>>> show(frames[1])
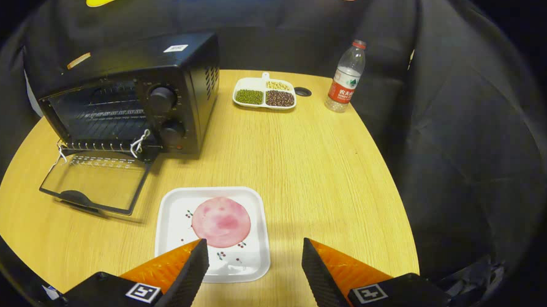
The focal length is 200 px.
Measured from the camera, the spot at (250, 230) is 23.7 centimeters away.
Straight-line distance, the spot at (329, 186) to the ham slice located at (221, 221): 18.1 centimeters.
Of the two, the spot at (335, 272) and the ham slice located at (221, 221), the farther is the ham slice located at (221, 221).
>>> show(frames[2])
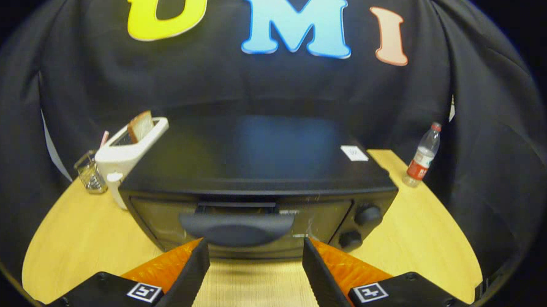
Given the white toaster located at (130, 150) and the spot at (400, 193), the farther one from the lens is the spot at (400, 193).
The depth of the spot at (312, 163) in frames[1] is 34.8 centimeters.
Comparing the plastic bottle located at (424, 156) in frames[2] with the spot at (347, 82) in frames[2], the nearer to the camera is the plastic bottle located at (424, 156) in frames[2].
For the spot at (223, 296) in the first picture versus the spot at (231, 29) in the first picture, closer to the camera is the spot at (223, 296) in the first picture.
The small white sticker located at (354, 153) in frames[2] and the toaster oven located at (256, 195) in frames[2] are 15.7 centimeters apart.
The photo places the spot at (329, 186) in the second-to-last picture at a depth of 31.1 centimeters.
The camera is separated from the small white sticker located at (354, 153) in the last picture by 25.4 centimeters.
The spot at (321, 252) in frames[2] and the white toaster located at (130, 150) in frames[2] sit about 33.5 centimeters from each other.
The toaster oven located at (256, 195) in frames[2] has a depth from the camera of 17.0 centimeters.
